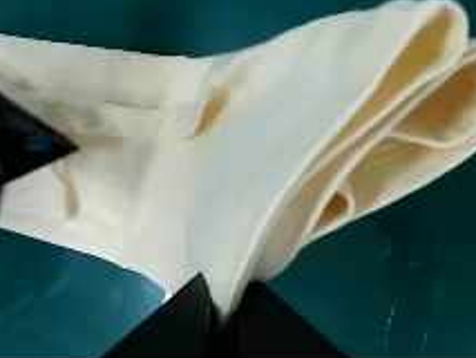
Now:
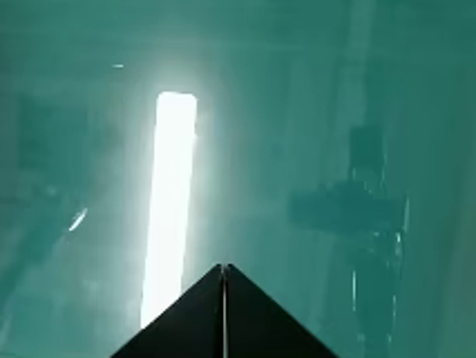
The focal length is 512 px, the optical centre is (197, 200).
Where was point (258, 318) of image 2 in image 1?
on the gripper
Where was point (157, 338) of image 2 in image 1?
on the gripper
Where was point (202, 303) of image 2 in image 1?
on the gripper
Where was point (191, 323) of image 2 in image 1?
on the gripper
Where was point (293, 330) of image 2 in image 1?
on the gripper
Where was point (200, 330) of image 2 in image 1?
on the gripper
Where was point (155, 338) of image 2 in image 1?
on the gripper
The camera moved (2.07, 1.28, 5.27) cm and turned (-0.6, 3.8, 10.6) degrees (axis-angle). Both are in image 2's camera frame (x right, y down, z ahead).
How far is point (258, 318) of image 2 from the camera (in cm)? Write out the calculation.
Match in image 1: it moves with the camera, so can't triangulate
Depth ≈ 12.3 cm
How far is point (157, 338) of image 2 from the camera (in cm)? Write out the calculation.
Match in image 1: it moves with the camera, so can't triangulate
Depth ≈ 11.2 cm
